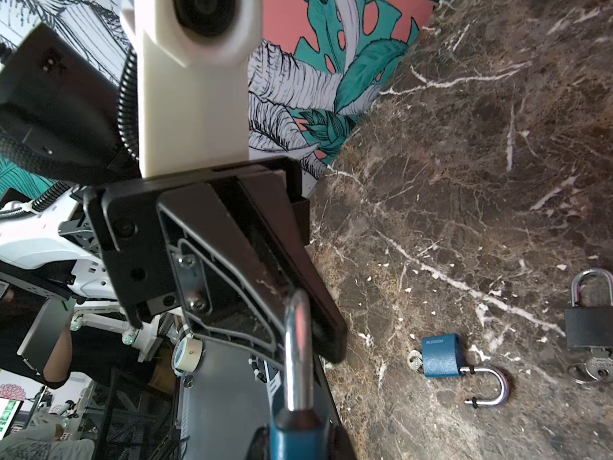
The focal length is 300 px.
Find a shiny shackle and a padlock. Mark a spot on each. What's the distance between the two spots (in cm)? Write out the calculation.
Shiny shackle: pixel (595, 272), depth ≈ 22.5 cm
Padlock: pixel (595, 323), depth ≈ 20.9 cm
Offset in the image plane ≈ 3.8 cm
Depth offset = 22.5 - 20.9 = 1.6 cm
Distance = √(offset in the image plane² + depth offset²) = √(3.8² + 1.6²) = 4.1 cm
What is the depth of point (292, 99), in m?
0.61
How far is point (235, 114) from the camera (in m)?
0.12
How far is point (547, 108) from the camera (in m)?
0.30
